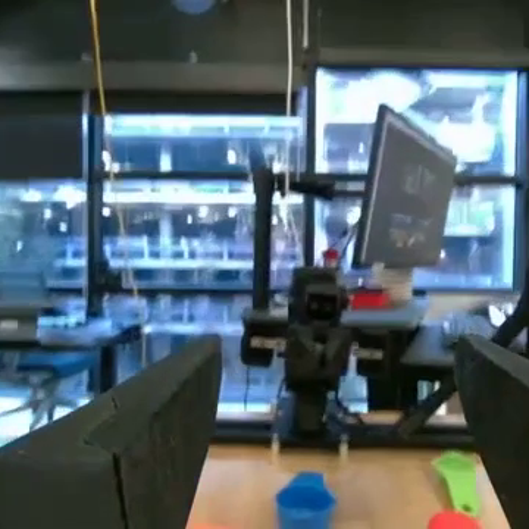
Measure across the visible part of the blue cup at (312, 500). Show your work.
True span ~ 6.6 cm
Edge pixels: (276, 500), (334, 500)
Span in pixels = 334 - 276 = 58 px
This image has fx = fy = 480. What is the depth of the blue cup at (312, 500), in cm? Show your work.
Distance from the camera = focal length * true span / span in pixels = 480 * 6.6 / 58 = 54.6 cm
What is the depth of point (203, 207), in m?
2.92
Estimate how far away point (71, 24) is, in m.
2.71
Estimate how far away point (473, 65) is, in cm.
277.0
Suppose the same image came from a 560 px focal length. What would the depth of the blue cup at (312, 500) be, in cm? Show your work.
Distance from the camera = focal length * true span / span in pixels = 560 * 6.6 / 58 = 63.7 cm
